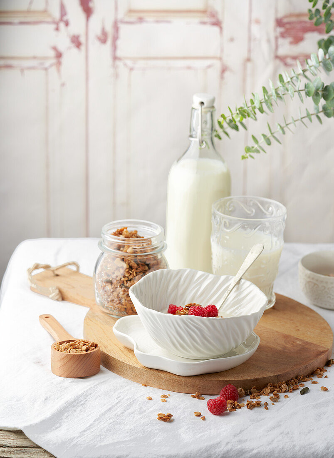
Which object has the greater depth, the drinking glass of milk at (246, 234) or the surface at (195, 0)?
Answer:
My answer is the surface at (195, 0).
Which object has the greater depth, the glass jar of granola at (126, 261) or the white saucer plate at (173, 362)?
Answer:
My answer is the glass jar of granola.
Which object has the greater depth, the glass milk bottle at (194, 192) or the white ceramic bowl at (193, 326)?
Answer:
My answer is the glass milk bottle.
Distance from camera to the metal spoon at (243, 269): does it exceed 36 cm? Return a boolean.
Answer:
True
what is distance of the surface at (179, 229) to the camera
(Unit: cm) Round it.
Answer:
It's about 99 cm away.
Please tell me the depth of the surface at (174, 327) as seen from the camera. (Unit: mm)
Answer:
I'd say 761 mm.
